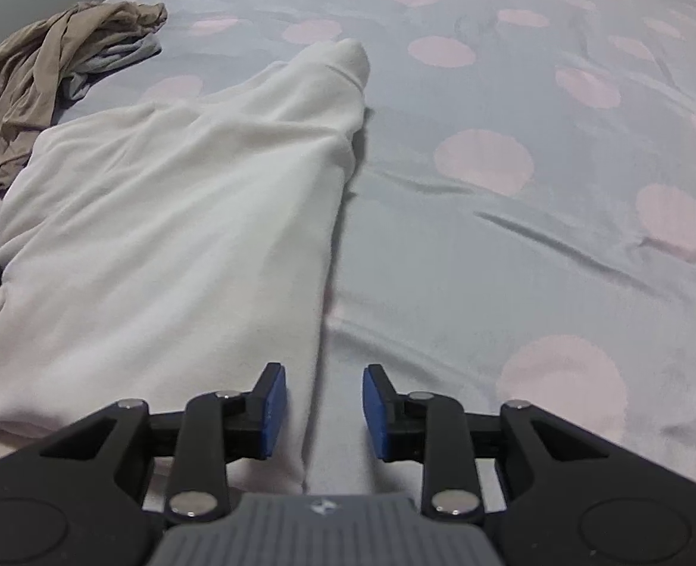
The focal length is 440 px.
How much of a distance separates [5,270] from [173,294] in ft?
0.39

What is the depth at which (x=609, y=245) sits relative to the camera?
23.8 cm

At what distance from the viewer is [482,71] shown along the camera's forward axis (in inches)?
14.74

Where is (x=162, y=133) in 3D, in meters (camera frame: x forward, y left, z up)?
(0.257, 0.118, 0.096)

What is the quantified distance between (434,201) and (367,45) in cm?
24.9

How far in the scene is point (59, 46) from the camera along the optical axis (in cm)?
37.3

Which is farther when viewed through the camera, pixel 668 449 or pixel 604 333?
pixel 604 333

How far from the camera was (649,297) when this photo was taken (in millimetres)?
214

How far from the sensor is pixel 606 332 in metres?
0.20

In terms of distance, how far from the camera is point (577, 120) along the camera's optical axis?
32.2 centimetres

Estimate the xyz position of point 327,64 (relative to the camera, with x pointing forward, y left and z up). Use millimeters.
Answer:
(284, 13, 152)

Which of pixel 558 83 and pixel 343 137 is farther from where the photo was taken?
pixel 558 83

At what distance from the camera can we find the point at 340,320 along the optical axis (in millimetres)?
219

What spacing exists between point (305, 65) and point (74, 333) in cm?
22.8

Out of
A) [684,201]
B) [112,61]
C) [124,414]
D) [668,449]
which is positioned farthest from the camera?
[112,61]

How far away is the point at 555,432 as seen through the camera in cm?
7.9

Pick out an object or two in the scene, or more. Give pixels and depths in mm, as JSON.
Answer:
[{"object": "white garment", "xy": [178, 237], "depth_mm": 196}, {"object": "tan garment", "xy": [35, 82], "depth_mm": 357}]

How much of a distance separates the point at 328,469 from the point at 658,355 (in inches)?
7.00
